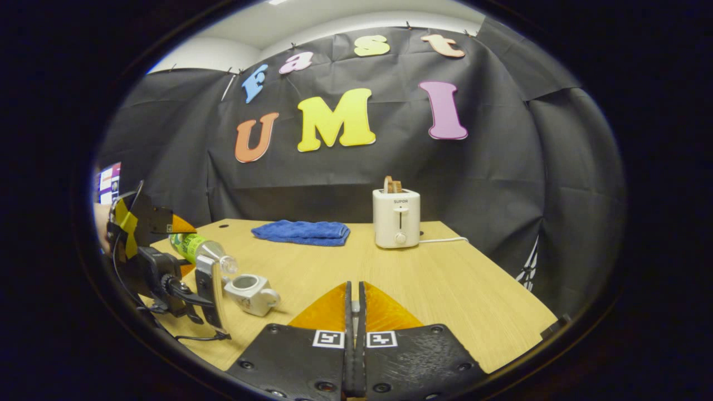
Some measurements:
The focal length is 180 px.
In this picture, how far from the camera is the white toaster? I need it in m.
=> Close to 0.456 m.
From this vantage point, how far off is the folded blue cloth? I need it in m.
=> I'd say 0.577 m.
how far apart pixel (214, 235) and pixel (325, 262)
I need it in m.
=> Just about 0.543 m.
